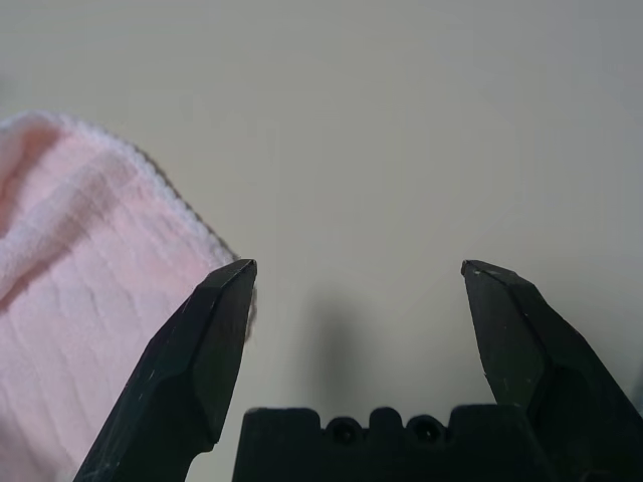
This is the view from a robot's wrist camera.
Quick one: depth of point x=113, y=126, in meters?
Looks like 0.24 meters.
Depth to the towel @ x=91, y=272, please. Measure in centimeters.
Around 19 centimeters.
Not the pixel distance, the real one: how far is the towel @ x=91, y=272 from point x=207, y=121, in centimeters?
~10 centimeters
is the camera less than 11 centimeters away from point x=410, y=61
No.
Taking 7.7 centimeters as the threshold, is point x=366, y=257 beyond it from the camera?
Yes.
